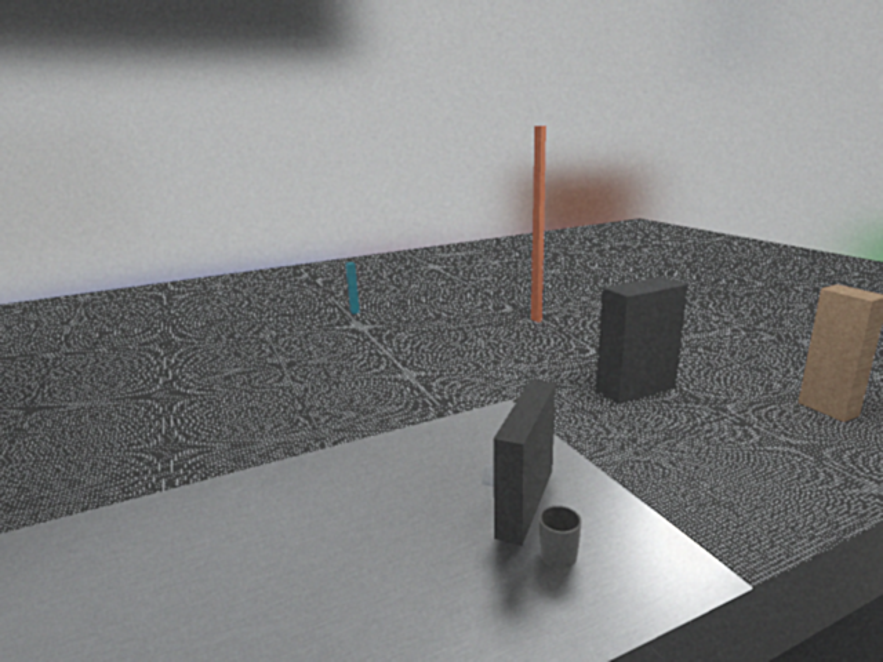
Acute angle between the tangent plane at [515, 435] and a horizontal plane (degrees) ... 1
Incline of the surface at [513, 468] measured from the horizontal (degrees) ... 90
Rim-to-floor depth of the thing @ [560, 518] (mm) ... 58
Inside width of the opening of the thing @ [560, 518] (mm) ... 49
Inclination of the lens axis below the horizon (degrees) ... 20
